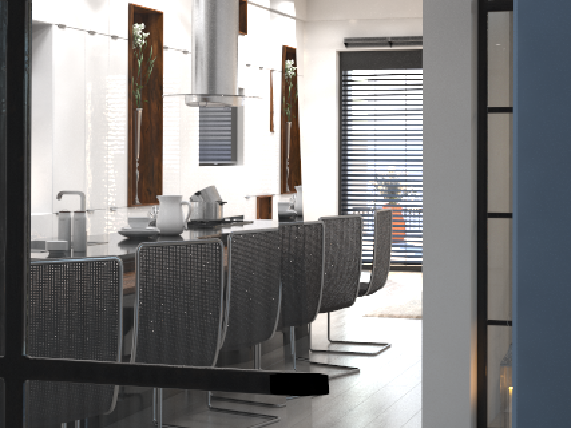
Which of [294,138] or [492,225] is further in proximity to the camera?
[492,225]

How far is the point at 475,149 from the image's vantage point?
225 inches

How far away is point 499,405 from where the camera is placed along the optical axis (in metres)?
5.81

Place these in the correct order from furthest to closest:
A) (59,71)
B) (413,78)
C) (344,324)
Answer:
(413,78) > (344,324) > (59,71)

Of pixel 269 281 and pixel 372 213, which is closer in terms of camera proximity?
pixel 269 281

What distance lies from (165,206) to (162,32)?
0.23 metres

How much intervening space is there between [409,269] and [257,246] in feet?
42.8

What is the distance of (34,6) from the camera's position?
161 cm

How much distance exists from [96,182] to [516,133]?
0.56m

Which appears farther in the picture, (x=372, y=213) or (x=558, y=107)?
(x=372, y=213)

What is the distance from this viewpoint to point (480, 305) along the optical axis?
229 inches

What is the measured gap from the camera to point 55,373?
1.61 meters

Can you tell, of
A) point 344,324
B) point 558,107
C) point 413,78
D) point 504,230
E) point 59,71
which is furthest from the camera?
point 413,78

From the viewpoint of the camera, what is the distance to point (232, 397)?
1.54m

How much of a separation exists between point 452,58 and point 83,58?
4205 mm

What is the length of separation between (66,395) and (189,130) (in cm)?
39

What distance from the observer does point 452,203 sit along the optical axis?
18.5 ft

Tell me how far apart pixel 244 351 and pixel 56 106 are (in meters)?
0.41

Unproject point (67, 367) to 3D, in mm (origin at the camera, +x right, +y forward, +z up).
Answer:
(-288, 1607, -202)

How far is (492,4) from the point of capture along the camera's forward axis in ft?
18.8

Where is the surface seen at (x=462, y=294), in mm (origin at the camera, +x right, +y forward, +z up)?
(844, 5654, -385)

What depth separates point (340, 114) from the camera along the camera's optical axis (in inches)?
577

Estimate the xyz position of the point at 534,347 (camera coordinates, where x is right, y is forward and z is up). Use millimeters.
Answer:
(320, 1519, -171)
